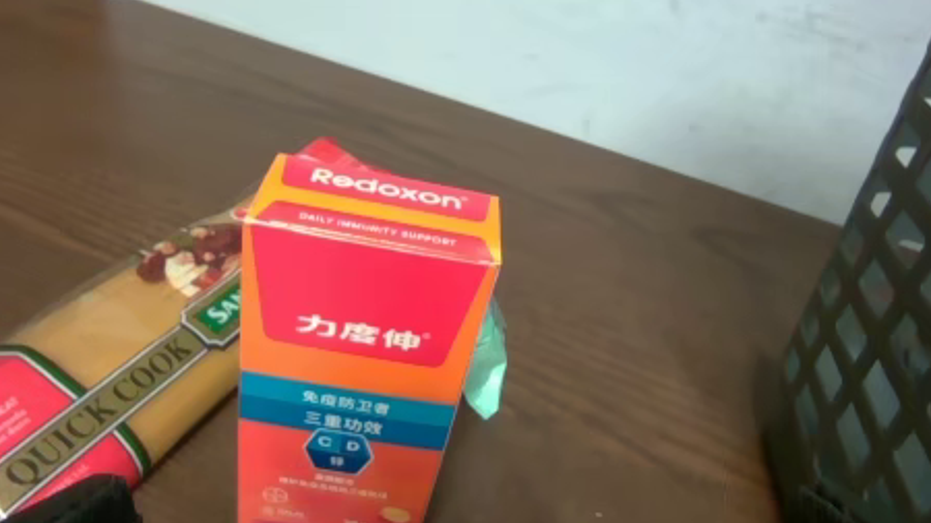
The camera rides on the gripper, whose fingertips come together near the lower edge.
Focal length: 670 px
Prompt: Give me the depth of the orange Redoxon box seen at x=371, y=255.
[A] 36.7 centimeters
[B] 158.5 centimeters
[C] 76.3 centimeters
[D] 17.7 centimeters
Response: [D]

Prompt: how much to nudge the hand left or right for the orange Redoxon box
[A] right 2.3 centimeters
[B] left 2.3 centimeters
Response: [B]

